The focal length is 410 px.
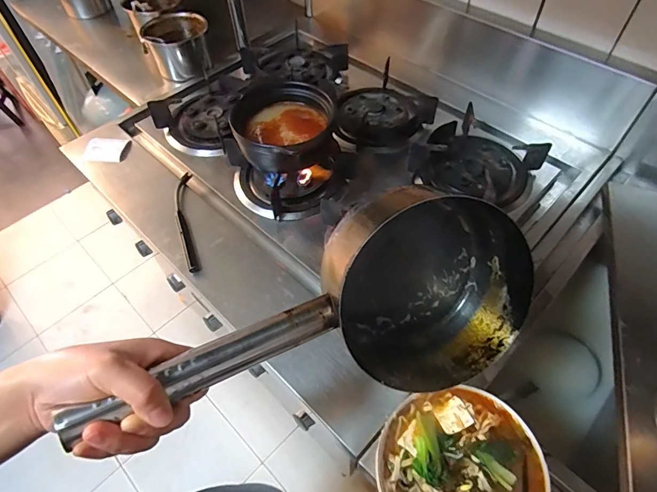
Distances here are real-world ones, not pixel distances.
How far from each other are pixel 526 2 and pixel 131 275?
1565 mm

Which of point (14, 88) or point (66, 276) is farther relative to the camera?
point (14, 88)

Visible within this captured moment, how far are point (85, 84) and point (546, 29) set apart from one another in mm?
1493

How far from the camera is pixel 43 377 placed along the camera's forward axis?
0.271 metres

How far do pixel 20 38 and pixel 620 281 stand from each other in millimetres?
1969

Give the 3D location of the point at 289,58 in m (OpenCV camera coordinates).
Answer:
(-0.095, -0.460, 1.013)

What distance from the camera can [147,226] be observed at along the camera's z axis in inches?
28.94

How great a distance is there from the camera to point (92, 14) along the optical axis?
4.403 ft

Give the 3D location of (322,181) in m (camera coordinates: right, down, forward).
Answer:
(-0.011, -0.123, 0.786)

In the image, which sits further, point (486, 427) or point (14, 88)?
point (14, 88)

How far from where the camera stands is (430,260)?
1.453 feet

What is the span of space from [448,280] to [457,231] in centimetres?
5.5

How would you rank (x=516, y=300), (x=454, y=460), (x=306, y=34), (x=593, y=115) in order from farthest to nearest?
(x=306, y=34) > (x=593, y=115) > (x=454, y=460) > (x=516, y=300)

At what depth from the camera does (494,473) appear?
0.431 meters

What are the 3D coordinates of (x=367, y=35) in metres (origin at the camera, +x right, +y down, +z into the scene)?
(0.116, -0.630, 1.236)

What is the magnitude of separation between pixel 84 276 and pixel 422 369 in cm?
166.2

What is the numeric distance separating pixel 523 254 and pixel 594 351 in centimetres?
56.4

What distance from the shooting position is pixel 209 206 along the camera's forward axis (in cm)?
79.3

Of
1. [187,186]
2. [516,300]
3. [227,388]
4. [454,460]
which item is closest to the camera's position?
[516,300]

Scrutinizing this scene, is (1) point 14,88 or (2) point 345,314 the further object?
(1) point 14,88

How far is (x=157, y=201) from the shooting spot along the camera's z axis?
77.7 centimetres

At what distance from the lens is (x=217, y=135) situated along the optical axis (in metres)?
0.873

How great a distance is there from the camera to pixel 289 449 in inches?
48.53
